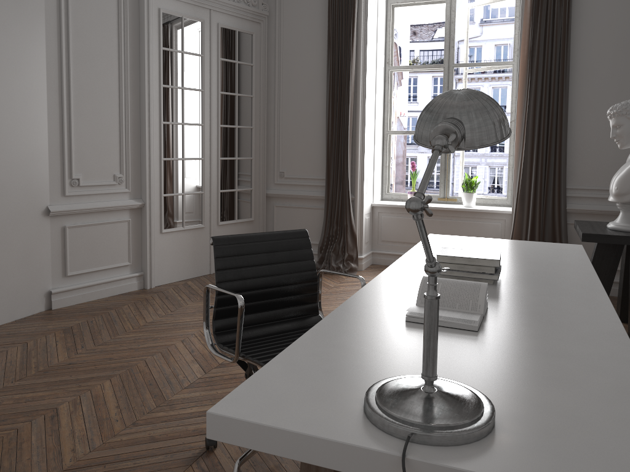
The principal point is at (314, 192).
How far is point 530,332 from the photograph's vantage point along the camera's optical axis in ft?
5.42

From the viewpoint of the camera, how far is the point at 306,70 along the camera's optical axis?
5.90m

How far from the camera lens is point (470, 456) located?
0.98 metres

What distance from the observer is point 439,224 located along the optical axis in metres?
5.82

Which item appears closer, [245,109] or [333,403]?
[333,403]

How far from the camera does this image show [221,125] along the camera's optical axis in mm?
5504

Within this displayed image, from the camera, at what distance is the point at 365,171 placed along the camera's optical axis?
18.9 ft

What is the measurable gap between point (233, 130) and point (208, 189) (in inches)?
27.2

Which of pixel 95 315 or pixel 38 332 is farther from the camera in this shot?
pixel 95 315

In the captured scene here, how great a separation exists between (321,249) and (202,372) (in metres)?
2.83

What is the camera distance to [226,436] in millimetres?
1119

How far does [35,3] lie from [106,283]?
2.28 meters

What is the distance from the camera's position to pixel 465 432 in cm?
102

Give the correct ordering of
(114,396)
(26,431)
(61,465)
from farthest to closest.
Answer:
(114,396)
(26,431)
(61,465)

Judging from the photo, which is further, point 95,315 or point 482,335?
point 95,315

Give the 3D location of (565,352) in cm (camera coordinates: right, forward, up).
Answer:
(69, 150, -44)

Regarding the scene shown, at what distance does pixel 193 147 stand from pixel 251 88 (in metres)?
1.02

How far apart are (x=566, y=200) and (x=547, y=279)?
3.02 m

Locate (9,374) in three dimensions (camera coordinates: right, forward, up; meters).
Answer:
(-1.72, 3.06, -1.03)

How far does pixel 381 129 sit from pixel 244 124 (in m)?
1.59

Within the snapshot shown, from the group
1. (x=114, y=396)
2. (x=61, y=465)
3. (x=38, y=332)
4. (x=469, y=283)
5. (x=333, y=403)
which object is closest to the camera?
(x=333, y=403)

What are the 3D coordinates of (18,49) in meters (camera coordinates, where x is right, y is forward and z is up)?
(-2.14, 3.92, 1.03)

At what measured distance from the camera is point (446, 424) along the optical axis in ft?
3.41
